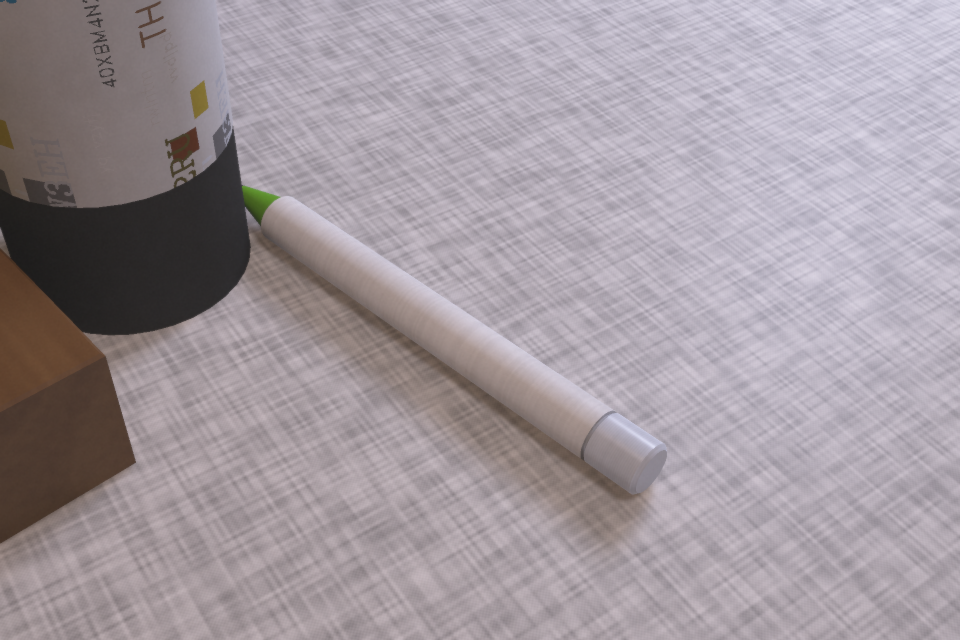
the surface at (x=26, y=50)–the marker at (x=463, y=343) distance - 112 mm
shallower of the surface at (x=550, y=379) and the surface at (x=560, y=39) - the surface at (x=550, y=379)
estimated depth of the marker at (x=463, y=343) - 263 mm
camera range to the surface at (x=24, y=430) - 221 mm
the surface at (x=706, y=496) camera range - 247 mm
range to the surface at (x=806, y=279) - 301 mm
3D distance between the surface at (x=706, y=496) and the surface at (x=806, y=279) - 82 mm
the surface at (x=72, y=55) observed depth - 225 mm
